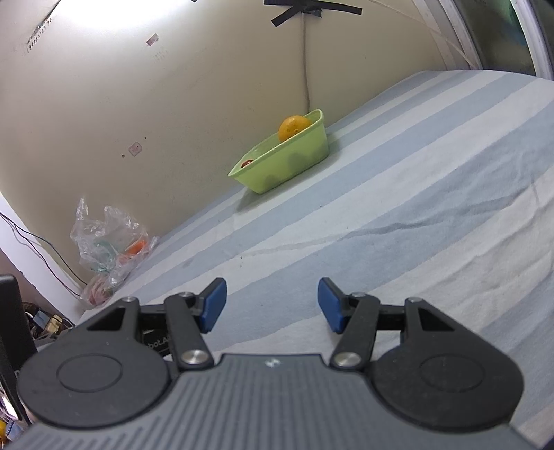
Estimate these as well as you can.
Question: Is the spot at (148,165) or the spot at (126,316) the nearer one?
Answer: The spot at (126,316)

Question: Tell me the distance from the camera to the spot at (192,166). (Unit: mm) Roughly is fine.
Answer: 547 mm

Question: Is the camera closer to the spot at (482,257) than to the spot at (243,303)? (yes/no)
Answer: Yes

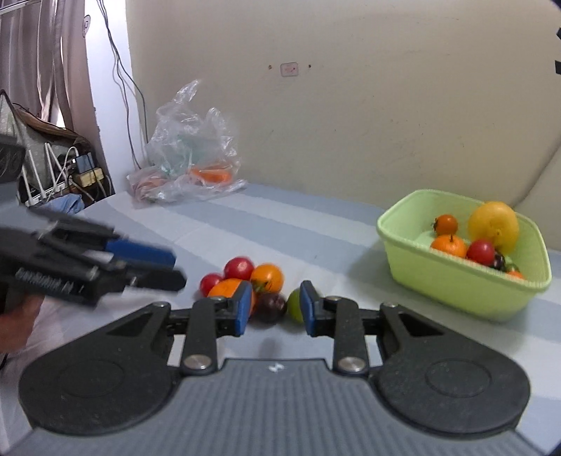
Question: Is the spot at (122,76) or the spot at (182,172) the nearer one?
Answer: The spot at (182,172)

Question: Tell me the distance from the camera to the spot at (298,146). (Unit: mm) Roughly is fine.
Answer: 422 mm

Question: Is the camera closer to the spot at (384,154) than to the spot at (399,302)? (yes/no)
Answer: No

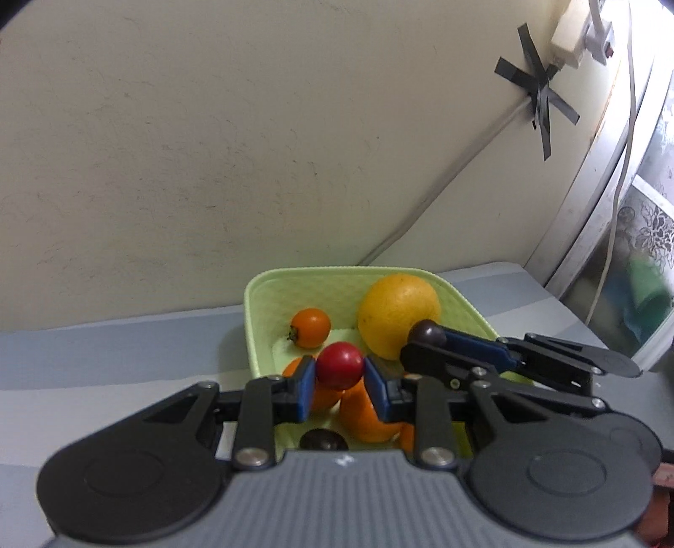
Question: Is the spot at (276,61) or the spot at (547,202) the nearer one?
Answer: The spot at (276,61)

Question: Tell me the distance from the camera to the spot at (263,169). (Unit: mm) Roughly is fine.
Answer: 193 mm

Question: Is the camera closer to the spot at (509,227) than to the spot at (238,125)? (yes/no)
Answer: No

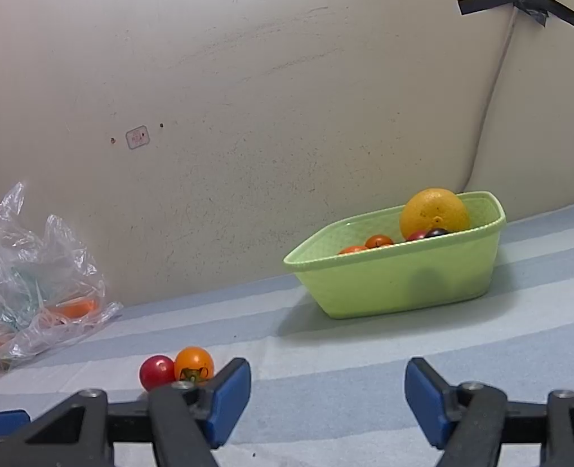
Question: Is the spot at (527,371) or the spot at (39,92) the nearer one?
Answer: The spot at (527,371)

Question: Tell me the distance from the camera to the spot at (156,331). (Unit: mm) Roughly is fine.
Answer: 410 mm

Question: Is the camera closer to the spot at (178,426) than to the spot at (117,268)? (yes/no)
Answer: Yes

